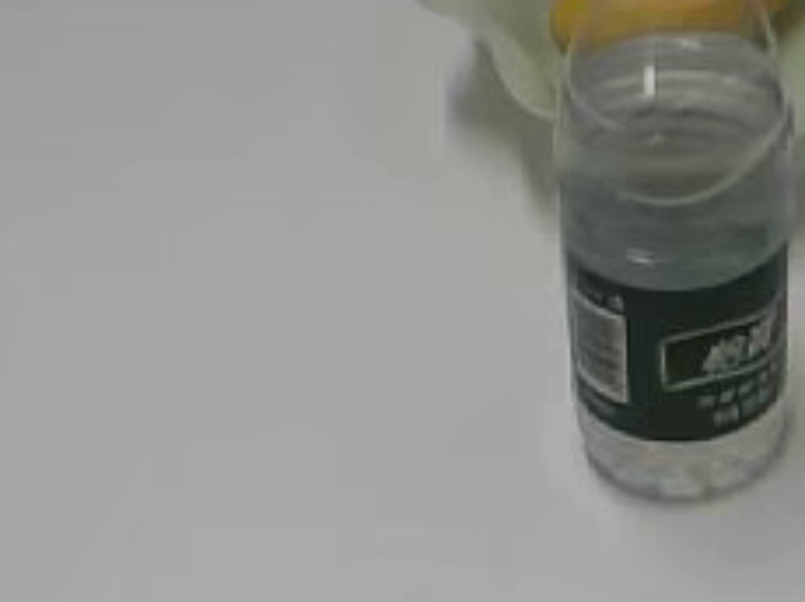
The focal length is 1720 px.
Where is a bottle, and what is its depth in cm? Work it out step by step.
Pixel: (673, 155)
Edges: (558, 161), (789, 161)
Apparent size = 789 - 558 = 231 px
True size ~ 5.5 cm
Distance = focal length * true size / apparent size = 1720 * 5.5 / 231 = 41.0 cm
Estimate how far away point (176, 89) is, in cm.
62.7
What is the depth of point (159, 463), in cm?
50.1
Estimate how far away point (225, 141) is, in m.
0.604
